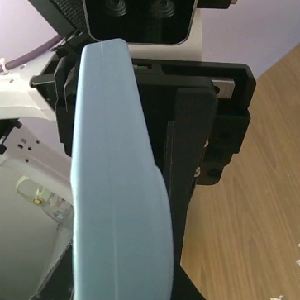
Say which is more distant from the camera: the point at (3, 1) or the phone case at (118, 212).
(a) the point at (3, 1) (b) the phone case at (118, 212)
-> a
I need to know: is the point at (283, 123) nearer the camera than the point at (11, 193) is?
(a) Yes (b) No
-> a
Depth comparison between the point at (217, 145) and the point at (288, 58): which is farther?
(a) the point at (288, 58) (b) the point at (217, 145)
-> a
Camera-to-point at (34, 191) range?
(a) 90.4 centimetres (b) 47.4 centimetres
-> a
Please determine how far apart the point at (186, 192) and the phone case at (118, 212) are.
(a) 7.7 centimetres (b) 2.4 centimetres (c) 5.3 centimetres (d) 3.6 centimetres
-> a
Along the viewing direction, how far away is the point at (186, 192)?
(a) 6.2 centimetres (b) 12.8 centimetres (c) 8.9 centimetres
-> b
